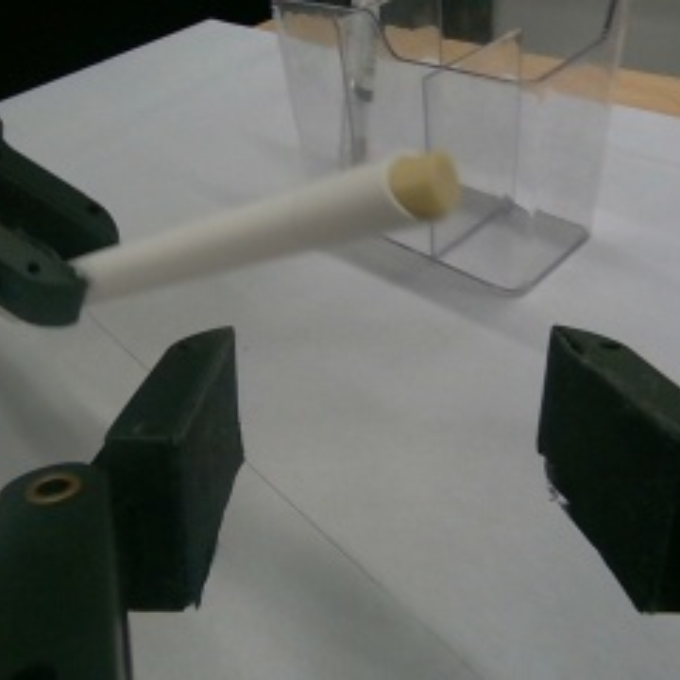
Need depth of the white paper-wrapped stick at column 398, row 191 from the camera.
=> Around 10.4 centimeters.
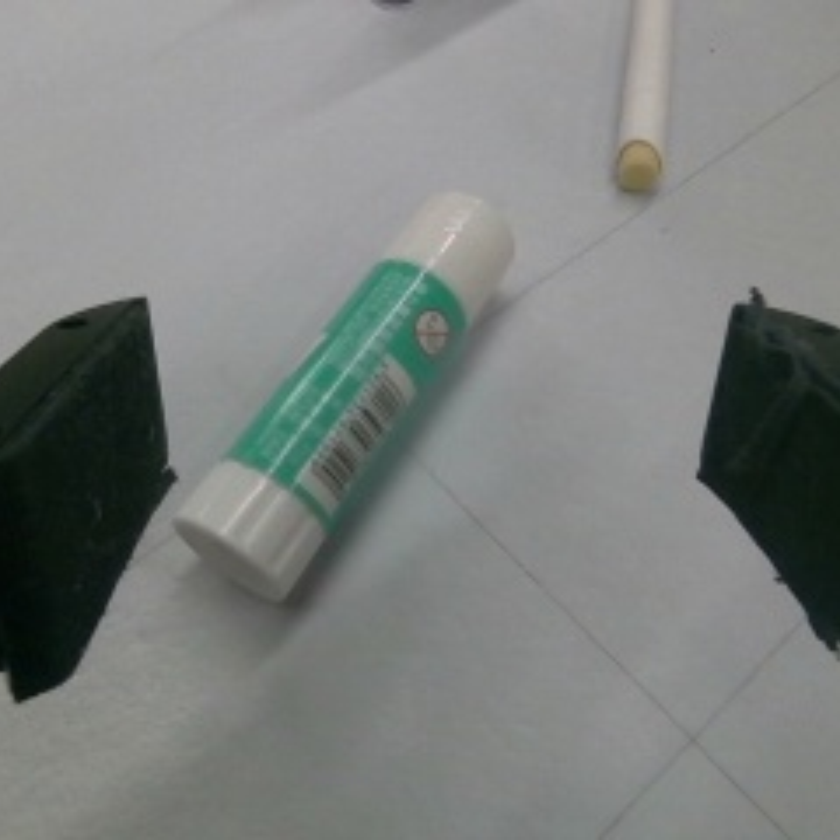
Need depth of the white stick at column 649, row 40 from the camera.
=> Around 22.9 centimeters.
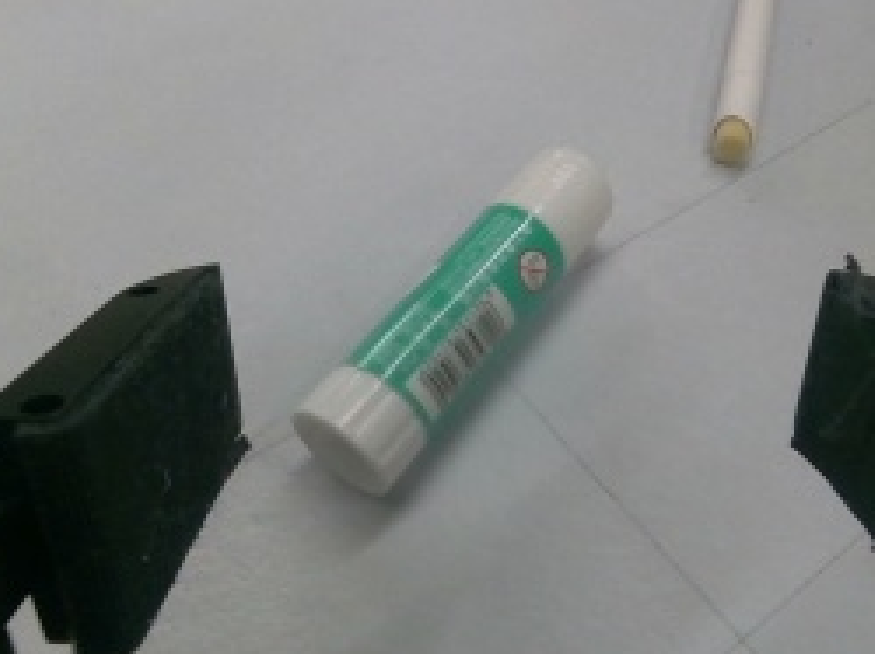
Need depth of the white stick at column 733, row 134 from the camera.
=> Around 21.7 centimeters.
